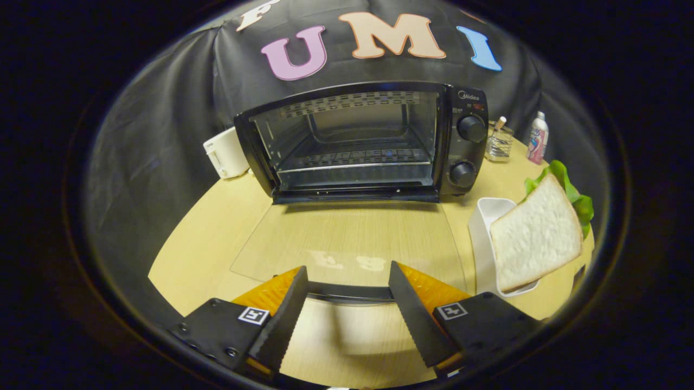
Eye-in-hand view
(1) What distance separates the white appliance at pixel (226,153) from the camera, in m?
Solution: Around 0.398 meters.
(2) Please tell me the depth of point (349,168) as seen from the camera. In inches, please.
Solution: Close to 10.2 inches.
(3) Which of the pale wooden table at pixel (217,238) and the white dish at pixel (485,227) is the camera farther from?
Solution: I think the pale wooden table.
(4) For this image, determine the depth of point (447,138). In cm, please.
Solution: Point (447,138) sits about 17.9 centimeters away.
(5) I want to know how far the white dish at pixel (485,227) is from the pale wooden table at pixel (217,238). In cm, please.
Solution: That's roughly 42.9 centimeters.
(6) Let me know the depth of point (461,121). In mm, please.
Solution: 156 millimeters.
